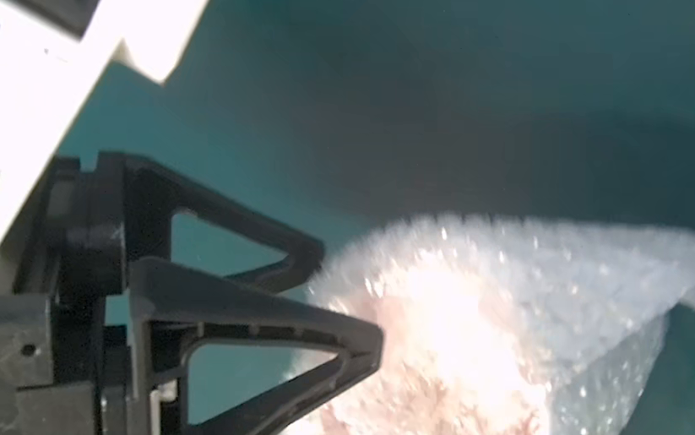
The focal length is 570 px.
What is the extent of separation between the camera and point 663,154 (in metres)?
0.22

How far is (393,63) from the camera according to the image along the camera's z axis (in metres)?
0.32

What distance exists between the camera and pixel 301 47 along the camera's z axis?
0.36 m

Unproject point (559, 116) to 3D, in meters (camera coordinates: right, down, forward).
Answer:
(0.096, -0.041, 0.253)

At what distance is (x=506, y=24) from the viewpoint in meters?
0.28

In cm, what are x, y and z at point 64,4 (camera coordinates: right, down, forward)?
(-6.4, -4.4, 14.1)

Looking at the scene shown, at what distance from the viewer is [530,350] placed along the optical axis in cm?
15.2

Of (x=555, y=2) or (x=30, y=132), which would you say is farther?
(x=555, y=2)

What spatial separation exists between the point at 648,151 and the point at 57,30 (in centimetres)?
21.0

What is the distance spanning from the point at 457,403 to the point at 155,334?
0.286ft

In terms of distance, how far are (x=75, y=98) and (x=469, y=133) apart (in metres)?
0.18

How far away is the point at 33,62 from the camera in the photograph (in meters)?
0.15

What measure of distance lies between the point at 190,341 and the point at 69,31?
74mm

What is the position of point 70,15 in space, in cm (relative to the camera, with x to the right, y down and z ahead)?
(-6.3, -4.2, 14.1)

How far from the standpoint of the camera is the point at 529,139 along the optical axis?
259mm

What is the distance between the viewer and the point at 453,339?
0.17 meters

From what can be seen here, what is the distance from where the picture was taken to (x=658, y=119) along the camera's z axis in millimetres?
228

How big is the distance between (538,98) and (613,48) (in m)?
0.04

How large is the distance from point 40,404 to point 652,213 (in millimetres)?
217
